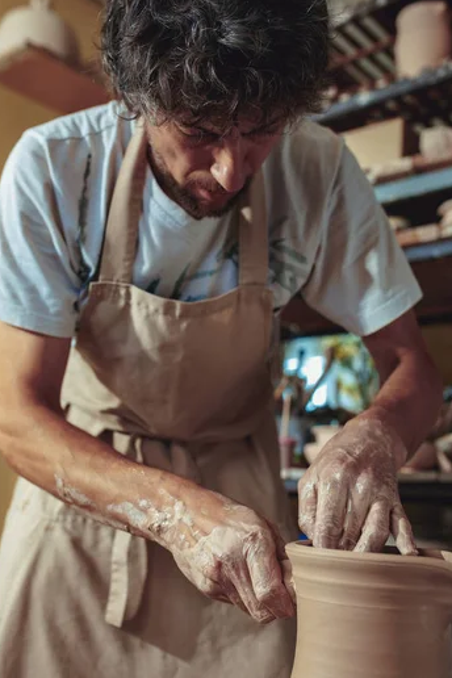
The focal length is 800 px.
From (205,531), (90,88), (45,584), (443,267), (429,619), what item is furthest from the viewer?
(90,88)

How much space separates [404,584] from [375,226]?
79 centimetres

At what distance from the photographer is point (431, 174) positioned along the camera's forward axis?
266cm

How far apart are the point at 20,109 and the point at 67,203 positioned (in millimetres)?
2895

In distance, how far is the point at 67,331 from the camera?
1.27 meters

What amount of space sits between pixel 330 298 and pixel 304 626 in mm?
716

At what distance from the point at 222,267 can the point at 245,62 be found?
425mm

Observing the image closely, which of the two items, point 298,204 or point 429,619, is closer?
point 429,619

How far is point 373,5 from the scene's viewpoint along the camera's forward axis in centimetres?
307

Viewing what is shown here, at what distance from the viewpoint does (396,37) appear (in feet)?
10.1

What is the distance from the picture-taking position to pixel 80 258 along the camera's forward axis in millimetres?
1322

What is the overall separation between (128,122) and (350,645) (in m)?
0.93

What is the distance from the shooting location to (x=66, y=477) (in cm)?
115

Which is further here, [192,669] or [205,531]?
[192,669]

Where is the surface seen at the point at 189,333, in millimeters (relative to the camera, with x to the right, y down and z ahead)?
(-60, -10, 1331)

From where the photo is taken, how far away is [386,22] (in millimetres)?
3213

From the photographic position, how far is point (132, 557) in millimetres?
1294

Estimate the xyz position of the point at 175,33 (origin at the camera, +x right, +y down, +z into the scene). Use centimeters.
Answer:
(-6, -39, 103)

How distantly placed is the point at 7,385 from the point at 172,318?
286 mm

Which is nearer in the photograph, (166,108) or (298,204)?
(166,108)

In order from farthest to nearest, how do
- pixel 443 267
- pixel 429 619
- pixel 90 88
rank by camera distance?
pixel 90 88
pixel 443 267
pixel 429 619

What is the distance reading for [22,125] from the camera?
3946mm

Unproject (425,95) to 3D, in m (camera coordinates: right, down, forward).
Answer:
(0.72, -0.88, 2.92)
